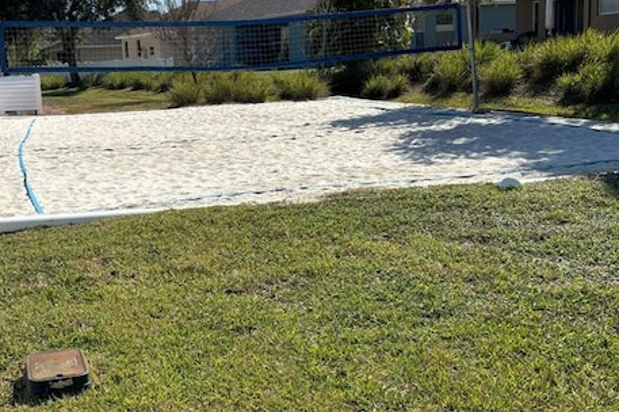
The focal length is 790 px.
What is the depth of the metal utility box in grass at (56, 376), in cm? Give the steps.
Endpoints: (23, 373), (89, 373)
True size ~ 27.8 cm
Size in the image = 89 - 23 = 66 px
Distance = focal length * true size / size in the image = 790 * 27.8 / 66 = 332.8 cm
